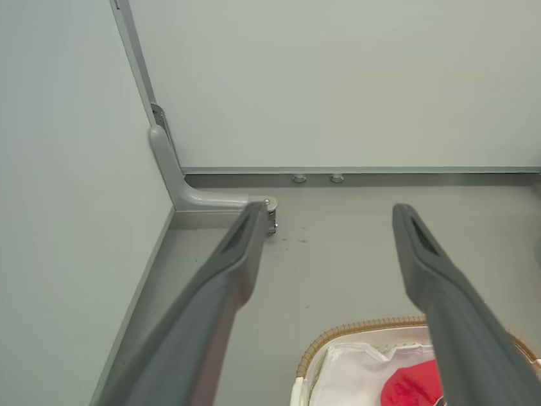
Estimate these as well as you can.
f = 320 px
1. Would you say the spot at <77, 160> or the spot at <240, 72> is farther from the camera?
spot at <240, 72>
2. Tell me the distance from the camera to the spot at <468, 148>. In cm, please. Roughly is fine. Number only.
69
3. How much greater is the camera distance to the spot at <264, 181> than to the spot at <107, 219>? In cm, please. Roughly is fine. Number only.
40
